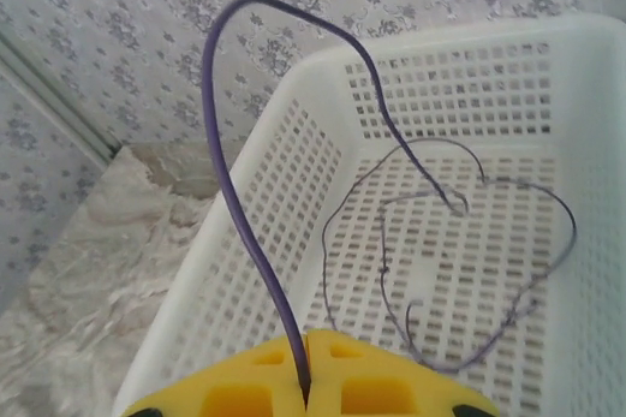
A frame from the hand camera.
Question: Please say whether the white basket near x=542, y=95 lies to the right of the robot's hand.
Answer: yes

Question: depth of the white basket
Answer: 360 millimeters

